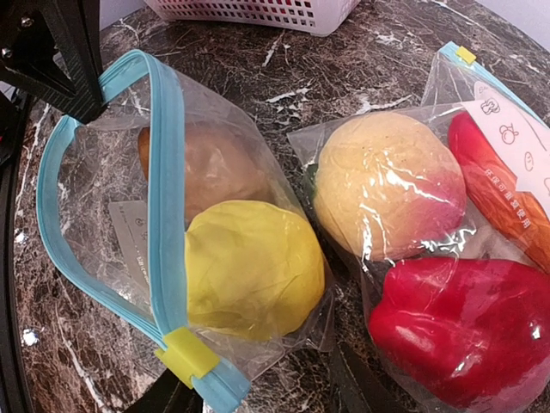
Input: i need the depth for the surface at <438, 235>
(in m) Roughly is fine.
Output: 0.11
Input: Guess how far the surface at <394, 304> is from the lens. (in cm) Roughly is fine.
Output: 11
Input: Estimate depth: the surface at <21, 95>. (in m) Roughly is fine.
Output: 0.36
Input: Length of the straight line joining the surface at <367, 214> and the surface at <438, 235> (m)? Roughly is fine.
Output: 0.03
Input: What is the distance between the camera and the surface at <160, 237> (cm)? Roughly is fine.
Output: 8
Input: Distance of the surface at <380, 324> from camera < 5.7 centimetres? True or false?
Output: False
